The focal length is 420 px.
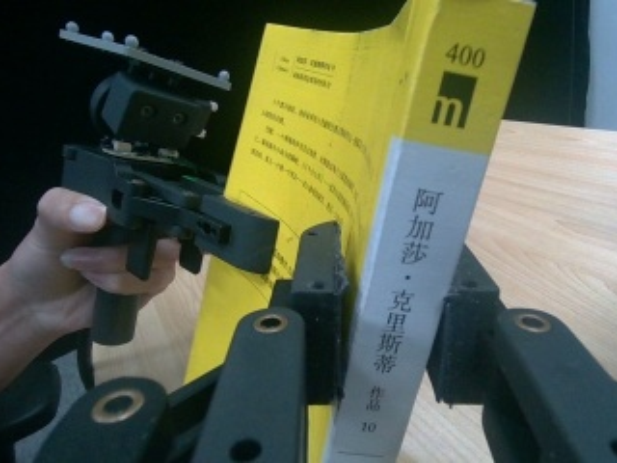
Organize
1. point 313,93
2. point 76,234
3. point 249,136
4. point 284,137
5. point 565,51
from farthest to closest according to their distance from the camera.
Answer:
point 565,51 > point 76,234 > point 249,136 > point 284,137 > point 313,93

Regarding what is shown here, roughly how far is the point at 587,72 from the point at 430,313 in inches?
81.79

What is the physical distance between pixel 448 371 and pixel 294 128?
114mm

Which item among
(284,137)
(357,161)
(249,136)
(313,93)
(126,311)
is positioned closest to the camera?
(357,161)

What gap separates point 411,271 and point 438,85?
30 mm

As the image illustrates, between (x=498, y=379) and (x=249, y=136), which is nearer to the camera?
(x=498, y=379)

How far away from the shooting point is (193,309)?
0.402 m

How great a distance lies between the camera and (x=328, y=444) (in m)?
0.084

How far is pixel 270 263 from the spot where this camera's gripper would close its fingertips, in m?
0.067

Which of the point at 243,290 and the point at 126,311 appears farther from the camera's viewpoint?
the point at 126,311

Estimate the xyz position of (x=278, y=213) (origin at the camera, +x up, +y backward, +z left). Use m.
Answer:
(0.007, -0.169, 0.011)

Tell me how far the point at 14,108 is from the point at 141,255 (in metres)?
0.906

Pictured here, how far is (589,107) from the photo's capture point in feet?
5.682

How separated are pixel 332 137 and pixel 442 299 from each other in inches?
2.65

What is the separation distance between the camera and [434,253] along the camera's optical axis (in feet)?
0.230

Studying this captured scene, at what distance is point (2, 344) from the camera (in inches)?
11.29

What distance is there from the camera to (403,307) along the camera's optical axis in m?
0.074

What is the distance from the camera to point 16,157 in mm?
924

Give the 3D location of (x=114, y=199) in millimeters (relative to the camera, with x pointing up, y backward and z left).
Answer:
(14, -194, 86)

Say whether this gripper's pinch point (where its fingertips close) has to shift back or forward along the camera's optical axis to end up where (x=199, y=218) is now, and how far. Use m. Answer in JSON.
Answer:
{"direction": "forward", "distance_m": 0.072}

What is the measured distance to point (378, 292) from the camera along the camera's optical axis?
7.3 centimetres

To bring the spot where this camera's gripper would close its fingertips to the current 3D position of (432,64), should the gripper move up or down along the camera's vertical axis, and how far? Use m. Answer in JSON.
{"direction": "up", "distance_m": 0.031}

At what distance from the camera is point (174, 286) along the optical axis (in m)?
0.448

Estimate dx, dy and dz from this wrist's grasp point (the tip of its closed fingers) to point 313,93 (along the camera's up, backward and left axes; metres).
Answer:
(0.056, -0.038, 0.016)

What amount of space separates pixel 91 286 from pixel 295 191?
183 millimetres

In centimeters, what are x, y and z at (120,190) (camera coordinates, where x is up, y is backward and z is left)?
(1.8, -19.0, 8.2)

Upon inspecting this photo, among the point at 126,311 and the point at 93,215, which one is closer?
the point at 93,215
